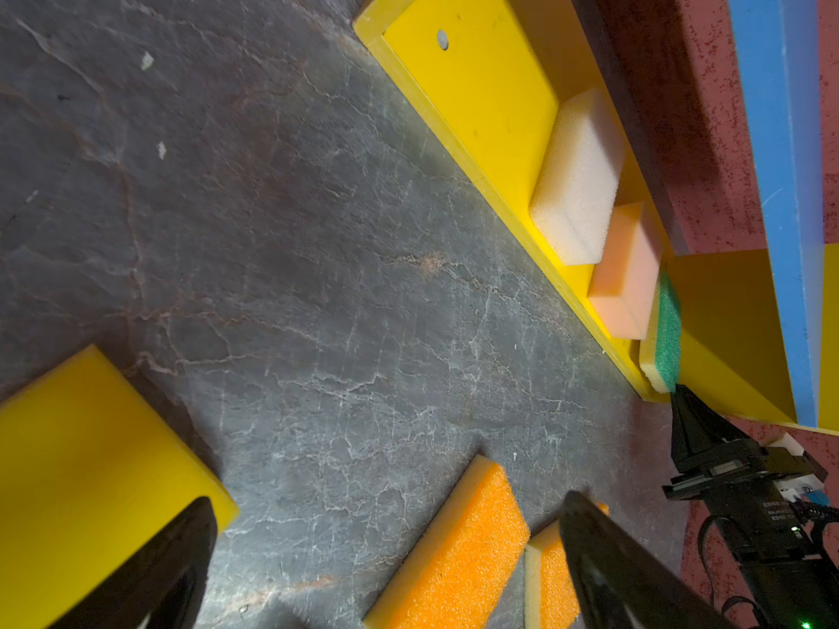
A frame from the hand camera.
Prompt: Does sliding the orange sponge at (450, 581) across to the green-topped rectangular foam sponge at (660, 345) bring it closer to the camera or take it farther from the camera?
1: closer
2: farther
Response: 2: farther

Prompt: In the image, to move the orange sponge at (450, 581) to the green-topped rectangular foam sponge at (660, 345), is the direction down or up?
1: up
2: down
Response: 1: up

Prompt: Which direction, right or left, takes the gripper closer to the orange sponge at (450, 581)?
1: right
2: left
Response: 1: right

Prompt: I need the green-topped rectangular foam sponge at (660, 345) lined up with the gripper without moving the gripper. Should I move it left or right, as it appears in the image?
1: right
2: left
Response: 2: left

